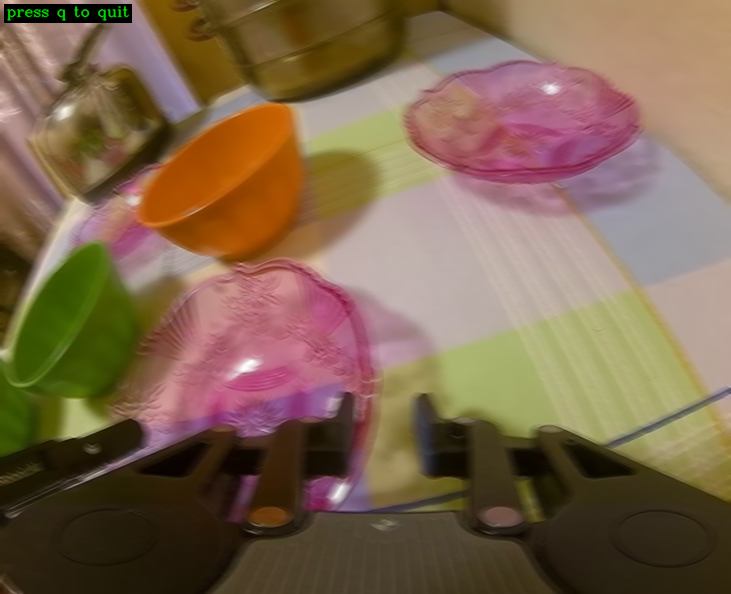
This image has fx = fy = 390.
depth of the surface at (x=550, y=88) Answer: 28cm.
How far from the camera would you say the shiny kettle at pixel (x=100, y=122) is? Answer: 47cm.
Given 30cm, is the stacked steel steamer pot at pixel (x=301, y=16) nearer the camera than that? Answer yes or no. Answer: No.
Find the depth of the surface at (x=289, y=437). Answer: 9cm.
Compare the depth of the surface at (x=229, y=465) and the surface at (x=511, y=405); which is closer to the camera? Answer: The surface at (x=229, y=465).
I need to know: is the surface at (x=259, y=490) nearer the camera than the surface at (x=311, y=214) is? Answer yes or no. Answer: Yes.
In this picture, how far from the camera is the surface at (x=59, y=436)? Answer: 28cm.
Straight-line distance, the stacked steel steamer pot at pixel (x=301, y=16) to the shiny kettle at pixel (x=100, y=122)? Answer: 35cm.
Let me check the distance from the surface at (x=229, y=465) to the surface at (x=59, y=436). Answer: 34cm.
